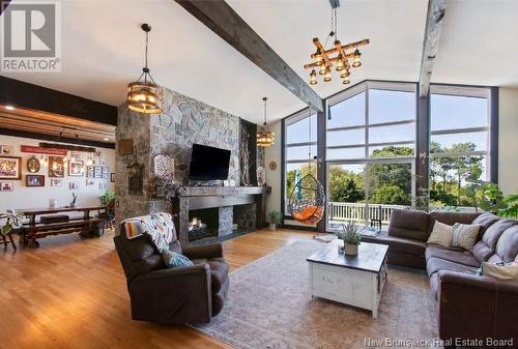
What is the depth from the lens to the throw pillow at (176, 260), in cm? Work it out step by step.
Edge pixels: (164, 263), (192, 261)
Physical size parallel to the image plane ≈ 28.6 cm
Apparent size = √((192 - 164)² + (263 - 261)²) = 28 px
Focal length ≈ 240 px
Depth = focal length × physical size / apparent size = 240 × 28.6 / 28 = 245.1 cm
